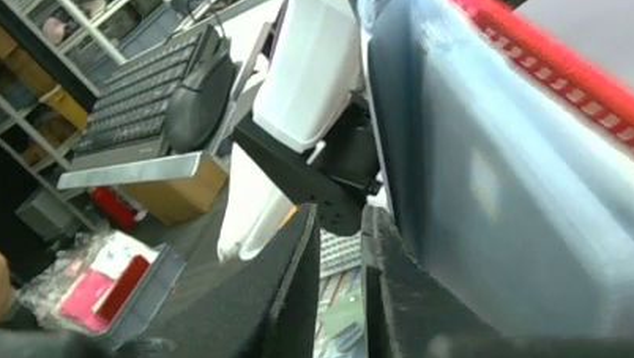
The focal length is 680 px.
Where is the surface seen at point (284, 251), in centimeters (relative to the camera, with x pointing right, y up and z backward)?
(-0.5, -1.2, -11.6)

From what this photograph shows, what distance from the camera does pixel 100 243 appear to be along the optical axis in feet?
12.541

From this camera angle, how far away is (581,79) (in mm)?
80

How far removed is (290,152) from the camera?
504 millimetres

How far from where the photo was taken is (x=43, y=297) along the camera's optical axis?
12.253 feet

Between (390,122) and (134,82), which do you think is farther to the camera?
(134,82)

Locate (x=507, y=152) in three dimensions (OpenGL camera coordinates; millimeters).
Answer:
(25, 4, -87)

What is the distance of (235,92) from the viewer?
0.580 metres

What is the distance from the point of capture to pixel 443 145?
10.5 cm

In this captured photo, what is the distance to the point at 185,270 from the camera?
384.0 cm

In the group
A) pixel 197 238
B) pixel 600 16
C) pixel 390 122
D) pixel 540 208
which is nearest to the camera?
pixel 540 208

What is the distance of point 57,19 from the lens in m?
4.274

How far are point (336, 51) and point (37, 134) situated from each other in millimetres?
4571

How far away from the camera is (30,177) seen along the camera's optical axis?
180.72 inches

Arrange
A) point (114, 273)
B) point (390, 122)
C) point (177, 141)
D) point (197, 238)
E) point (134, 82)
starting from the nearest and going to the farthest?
1. point (390, 122)
2. point (177, 141)
3. point (134, 82)
4. point (114, 273)
5. point (197, 238)

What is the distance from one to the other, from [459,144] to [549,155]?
1.9cm

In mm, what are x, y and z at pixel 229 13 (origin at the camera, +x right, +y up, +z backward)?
(-87, 168, -687)

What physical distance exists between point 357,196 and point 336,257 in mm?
419

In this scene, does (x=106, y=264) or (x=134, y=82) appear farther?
(x=106, y=264)

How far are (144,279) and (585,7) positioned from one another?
334.0 cm

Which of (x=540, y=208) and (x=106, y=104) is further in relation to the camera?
(x=106, y=104)

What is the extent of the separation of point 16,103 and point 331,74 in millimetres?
4535
